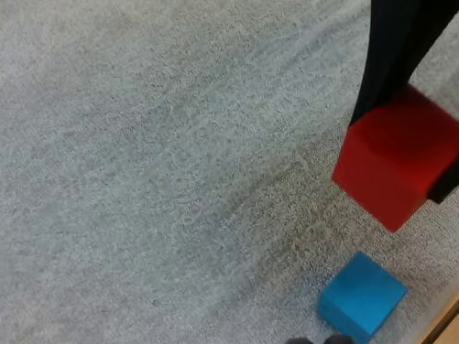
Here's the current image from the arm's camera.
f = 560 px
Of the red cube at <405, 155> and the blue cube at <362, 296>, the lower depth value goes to the red cube.
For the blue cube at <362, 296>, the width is 40 millimeters.
